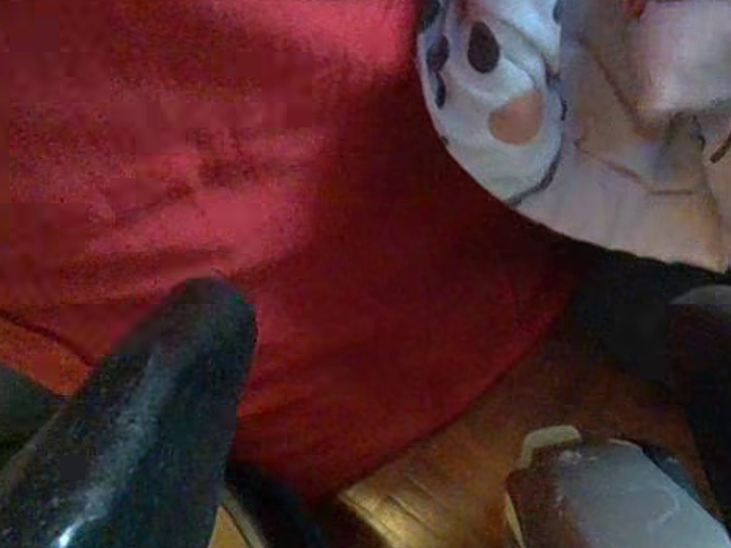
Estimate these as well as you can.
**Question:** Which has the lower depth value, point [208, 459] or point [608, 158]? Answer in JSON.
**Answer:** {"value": "point [208, 459]"}

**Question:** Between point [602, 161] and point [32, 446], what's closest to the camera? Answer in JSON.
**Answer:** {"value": "point [32, 446]"}

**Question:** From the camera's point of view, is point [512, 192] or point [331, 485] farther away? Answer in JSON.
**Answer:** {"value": "point [331, 485]"}

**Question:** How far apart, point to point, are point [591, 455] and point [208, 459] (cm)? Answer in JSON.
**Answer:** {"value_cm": 22.5}

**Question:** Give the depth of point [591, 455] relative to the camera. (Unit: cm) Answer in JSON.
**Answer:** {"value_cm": 26.7}

